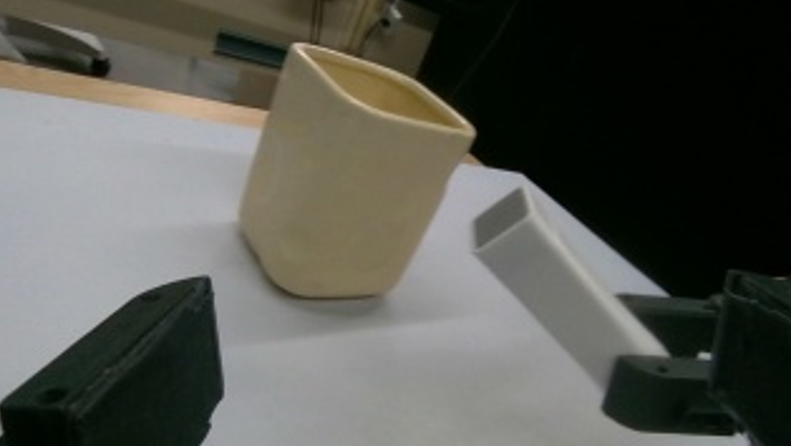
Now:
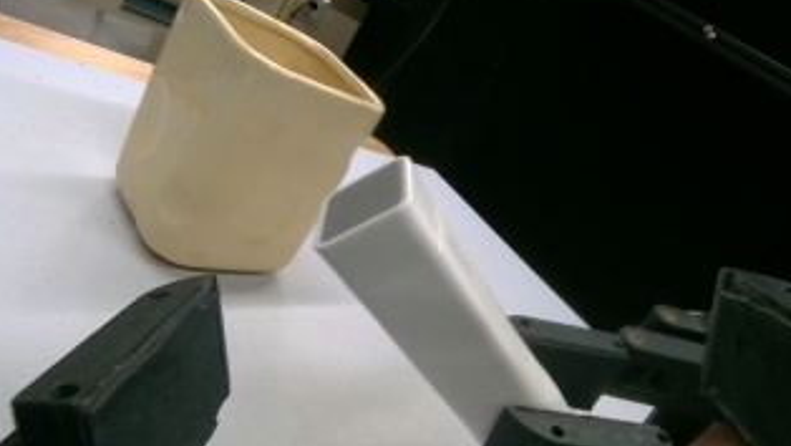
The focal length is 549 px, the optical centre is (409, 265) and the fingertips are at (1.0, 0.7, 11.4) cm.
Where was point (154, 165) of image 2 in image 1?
[274, 209]
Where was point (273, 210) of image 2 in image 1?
[380, 238]
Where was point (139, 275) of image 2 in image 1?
[266, 308]
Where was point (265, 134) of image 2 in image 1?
[370, 173]
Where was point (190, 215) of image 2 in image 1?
[308, 251]
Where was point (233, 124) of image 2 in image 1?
[341, 167]
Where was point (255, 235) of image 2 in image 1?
[367, 262]
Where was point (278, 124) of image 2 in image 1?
[381, 162]
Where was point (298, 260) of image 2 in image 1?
[403, 280]
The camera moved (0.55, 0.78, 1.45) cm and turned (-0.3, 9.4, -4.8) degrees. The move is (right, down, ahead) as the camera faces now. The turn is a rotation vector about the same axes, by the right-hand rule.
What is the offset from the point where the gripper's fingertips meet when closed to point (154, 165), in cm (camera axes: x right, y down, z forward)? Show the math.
Match in image 1: (274, 209)
Lens distortion: small, but there's too little parallax to triangulate reliably
Depth ~ 24.4 cm
Right of the camera = (x - centre x) * depth / focal length = (154 - 409) * 24.4 / 549 = -11.3 cm
Down from the camera = (y - centre y) * depth / focal length = (165 - 265) * 24.4 / 549 = -4.4 cm
From the fingertips = (right, down, depth) - fingertips = (-11.3, -4.4, 24.4) - (1.0, 0.7, 11.4) = (-12.3, -5.1, 13.0) cm
Between the fingers? no
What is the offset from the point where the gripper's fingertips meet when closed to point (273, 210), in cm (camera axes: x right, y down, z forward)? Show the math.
Match in image 1: (380, 238)
Lens distortion: small
Corrected for the turn = (380, 238) rotated by (0.3, -9.4, 4.8) degrees = (291, 228)
Shift in x = 291 - 273 = 18 px
Pixels from centre = 291 - 409 = -118 px
Depth = (focal length * move right - pixels from centre * move ahead) / shift = (549 * 0.55 - (-118) * 1.45) / 18 = (301.95 - (-171.1)) / 18 = 473.05 / 18 = 26.3 cm
Right of the camera = (x - centre x) * depth / focal length = (273 - 409) * 26.3 / 549 = -6.5 cm
Down from the camera = (y - centre y) * depth / focal length = (210 - 265) * 26.3 / 549 = -2.6 cm
From the fingertips = (right, down, depth) - fingertips = (-6.5, -2.6, 26.3) - (1.0, 0.7, 11.4) = (-7.5, -3.3, 14.9) cm
Between the fingers? no
